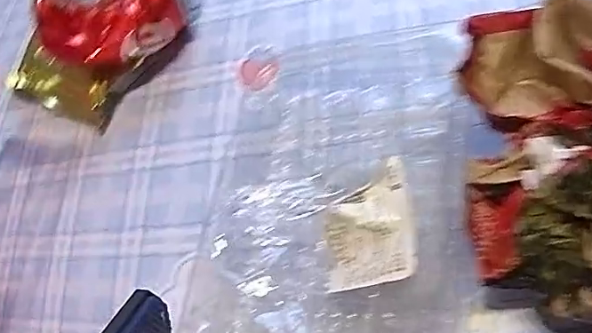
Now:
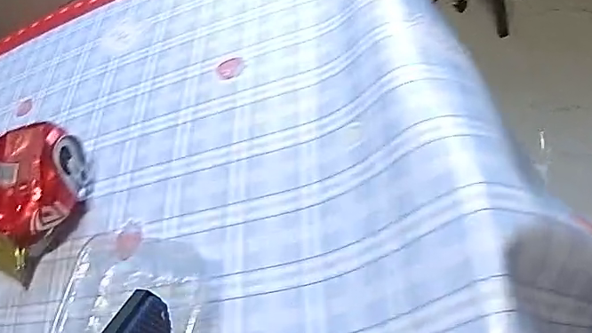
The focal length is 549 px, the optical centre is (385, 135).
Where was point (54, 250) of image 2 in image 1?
[146, 85]
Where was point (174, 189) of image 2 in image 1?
[320, 12]
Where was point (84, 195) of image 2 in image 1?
[189, 21]
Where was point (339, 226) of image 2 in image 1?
hidden
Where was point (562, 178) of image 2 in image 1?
out of view
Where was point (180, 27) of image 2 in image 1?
out of view
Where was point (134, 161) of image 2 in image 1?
out of view
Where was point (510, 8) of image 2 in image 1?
out of view
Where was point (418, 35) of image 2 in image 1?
out of view
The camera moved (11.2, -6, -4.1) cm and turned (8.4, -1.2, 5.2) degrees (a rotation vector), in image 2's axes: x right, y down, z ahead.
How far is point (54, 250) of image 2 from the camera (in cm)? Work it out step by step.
Match in image 1: (146, 85)
Lens distortion: too large to triangulate
Depth ≈ 35.9 cm
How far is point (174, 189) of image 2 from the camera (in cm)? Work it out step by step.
Match in image 1: (320, 12)
Lens distortion: too large to triangulate
Depth ≈ 36.3 cm
